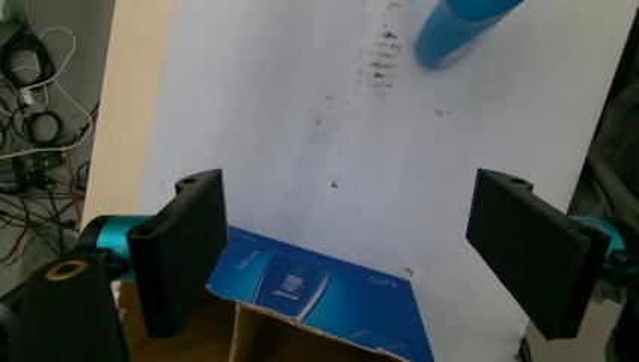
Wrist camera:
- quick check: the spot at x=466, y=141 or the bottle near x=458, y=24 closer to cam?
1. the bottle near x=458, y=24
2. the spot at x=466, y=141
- 1. the bottle near x=458, y=24
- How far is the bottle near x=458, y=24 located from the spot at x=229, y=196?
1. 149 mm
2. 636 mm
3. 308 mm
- 3. 308 mm
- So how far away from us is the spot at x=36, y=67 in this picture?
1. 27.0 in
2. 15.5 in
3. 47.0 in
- 3. 47.0 in
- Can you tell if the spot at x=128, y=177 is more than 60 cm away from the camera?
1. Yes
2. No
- 2. No
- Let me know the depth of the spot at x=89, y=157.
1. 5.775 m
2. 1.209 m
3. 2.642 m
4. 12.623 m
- 2. 1.209 m
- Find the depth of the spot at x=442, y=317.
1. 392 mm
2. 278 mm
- 1. 392 mm
